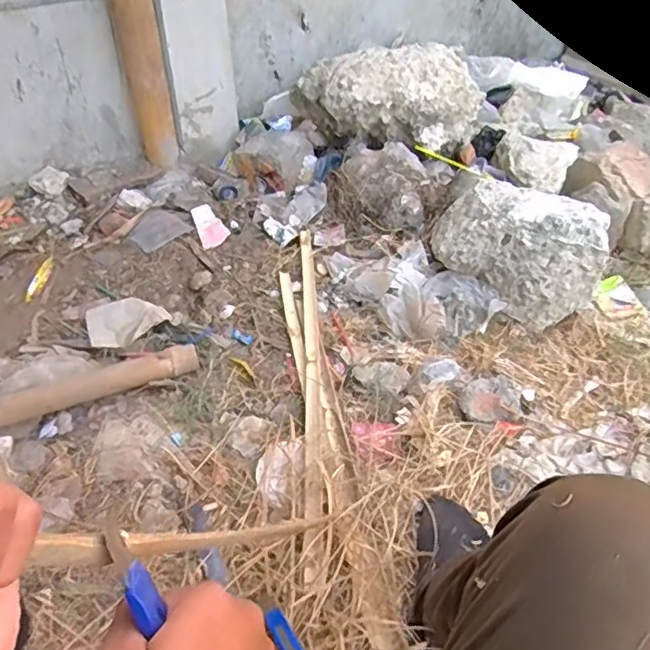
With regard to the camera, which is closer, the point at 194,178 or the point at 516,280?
the point at 516,280

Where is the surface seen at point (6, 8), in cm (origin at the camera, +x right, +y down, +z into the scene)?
(-67.9, -67.4, 120.9)

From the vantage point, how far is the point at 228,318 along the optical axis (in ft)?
3.67

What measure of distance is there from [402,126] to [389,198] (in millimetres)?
216

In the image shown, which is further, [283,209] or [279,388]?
[283,209]

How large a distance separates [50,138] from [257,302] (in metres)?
0.73

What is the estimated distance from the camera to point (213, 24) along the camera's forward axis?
1.38 m

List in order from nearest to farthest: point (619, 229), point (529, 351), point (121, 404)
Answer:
point (121, 404), point (529, 351), point (619, 229)

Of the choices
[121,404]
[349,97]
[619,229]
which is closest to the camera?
[121,404]

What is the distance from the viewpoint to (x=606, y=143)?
1.39m

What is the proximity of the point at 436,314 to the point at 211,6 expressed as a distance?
914 mm

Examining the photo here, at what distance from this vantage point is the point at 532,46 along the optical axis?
1.91m

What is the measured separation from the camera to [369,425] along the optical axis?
95.7 centimetres

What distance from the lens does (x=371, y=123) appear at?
140.2 cm

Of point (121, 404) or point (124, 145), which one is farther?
point (124, 145)

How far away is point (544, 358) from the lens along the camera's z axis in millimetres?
1075

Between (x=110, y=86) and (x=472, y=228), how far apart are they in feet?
3.16

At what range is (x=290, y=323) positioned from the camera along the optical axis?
1.12m

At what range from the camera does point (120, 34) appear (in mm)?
1283

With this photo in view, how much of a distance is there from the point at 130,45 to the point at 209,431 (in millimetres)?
931

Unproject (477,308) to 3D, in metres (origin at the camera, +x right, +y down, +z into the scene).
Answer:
(0.298, -0.032, 1.110)

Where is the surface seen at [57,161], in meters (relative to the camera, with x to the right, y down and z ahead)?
(-0.682, -0.417, 1.450)

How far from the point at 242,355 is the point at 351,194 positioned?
1.658 feet
